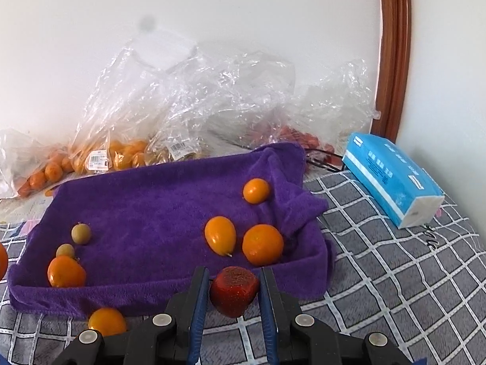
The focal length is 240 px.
If you trim the photo inward from its right edge, which gets cut off first, the smaller orange at (106, 320) or the oval orange-yellow fruit at (221, 236)?
the oval orange-yellow fruit
One person says the smaller orange at (106, 320) is left of the oval orange-yellow fruit at (221, 236) in the camera view; another says right. Which word did the correct person use: left or right?
left
Calling sorted(objects, key=lambda o: o.y) on pixel coordinates with y pointing down, which is first, the smaller orange at (106, 320) or the oval orange-yellow fruit at (221, 236)?
the oval orange-yellow fruit
